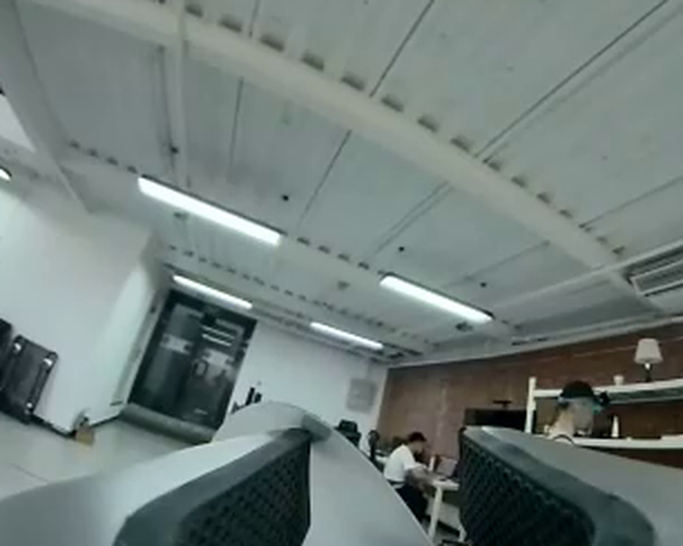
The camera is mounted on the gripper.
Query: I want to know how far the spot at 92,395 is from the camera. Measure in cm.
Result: 378.8 centimetres
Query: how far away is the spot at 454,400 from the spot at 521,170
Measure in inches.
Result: 159.4 inches
